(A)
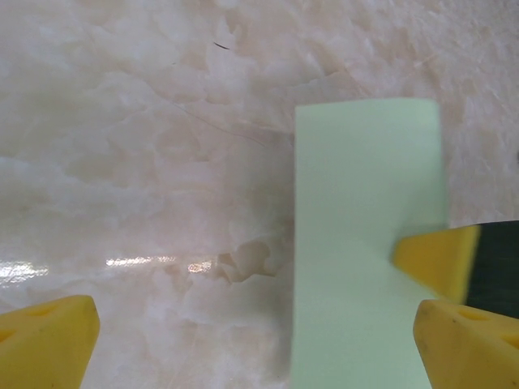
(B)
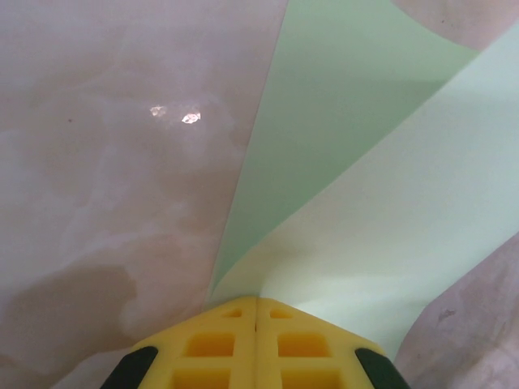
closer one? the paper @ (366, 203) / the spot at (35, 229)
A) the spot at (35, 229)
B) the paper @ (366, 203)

A) the spot at (35, 229)

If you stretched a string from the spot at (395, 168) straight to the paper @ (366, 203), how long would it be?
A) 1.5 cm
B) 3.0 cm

A) 1.5 cm

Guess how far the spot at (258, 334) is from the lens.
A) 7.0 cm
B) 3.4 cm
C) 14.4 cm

A) 7.0 cm

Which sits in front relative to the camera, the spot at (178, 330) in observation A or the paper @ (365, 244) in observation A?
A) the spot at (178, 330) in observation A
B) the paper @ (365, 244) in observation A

B) the paper @ (365, 244) in observation A

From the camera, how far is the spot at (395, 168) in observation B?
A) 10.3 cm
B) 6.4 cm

A) 10.3 cm

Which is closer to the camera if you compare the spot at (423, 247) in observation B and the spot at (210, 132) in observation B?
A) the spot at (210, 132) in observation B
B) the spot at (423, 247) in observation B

A) the spot at (210, 132) in observation B

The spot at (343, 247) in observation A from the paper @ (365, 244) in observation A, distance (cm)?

1.1 cm

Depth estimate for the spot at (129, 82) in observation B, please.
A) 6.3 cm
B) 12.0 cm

A) 6.3 cm

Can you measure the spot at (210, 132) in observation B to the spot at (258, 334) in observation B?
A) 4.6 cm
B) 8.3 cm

A) 4.6 cm

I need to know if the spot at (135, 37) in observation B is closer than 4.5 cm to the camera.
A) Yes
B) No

B) No

